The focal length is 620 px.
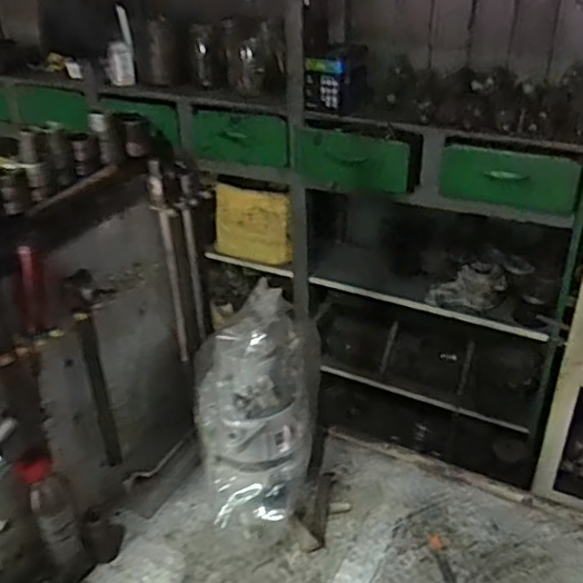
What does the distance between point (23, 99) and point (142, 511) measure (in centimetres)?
150.4

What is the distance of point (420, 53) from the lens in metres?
1.454

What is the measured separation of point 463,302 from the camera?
147.8 centimetres

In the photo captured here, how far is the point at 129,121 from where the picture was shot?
66.1 cm

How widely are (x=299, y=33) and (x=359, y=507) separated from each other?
943 mm

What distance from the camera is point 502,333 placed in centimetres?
152.6

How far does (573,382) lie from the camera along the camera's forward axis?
46.58 inches

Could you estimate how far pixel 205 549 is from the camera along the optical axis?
2.435ft

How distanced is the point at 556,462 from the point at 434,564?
687 mm

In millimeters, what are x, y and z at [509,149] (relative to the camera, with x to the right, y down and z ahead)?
(417, -272, 1196)

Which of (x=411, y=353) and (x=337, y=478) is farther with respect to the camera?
(x=411, y=353)

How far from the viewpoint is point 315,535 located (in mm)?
734

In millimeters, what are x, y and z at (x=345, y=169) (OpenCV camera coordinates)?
(117, -263, 1348)

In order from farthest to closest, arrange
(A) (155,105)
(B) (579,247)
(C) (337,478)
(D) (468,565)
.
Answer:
(A) (155,105), (B) (579,247), (C) (337,478), (D) (468,565)

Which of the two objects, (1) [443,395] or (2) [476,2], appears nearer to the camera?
(2) [476,2]

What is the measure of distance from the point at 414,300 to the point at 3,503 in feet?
3.657

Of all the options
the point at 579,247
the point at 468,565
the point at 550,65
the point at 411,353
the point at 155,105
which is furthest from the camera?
the point at 411,353

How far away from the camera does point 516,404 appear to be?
1.547 m

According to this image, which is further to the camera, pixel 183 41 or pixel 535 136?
pixel 183 41

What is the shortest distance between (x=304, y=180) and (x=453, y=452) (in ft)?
2.992

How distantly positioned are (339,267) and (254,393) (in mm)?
1069

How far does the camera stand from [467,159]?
125.3cm

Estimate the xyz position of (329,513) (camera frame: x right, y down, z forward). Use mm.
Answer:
(48, 279, 784)
